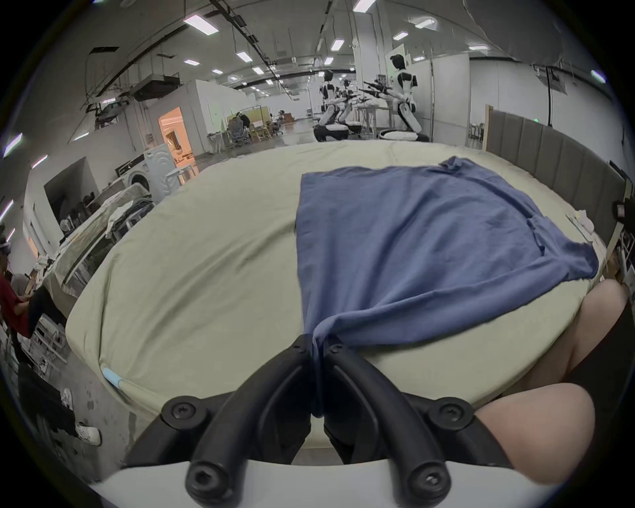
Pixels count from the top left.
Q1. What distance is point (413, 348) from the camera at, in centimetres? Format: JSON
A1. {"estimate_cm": 13}

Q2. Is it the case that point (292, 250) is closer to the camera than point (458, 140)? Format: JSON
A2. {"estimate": true}

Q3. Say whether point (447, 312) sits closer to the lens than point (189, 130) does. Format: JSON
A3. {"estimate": true}

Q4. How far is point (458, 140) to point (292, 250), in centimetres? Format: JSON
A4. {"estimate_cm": 336}

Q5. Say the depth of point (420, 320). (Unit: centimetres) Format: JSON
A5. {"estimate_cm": 14}

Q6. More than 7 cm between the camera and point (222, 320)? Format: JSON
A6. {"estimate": true}

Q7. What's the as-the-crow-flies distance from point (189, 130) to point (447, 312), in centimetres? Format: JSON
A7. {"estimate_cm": 815}

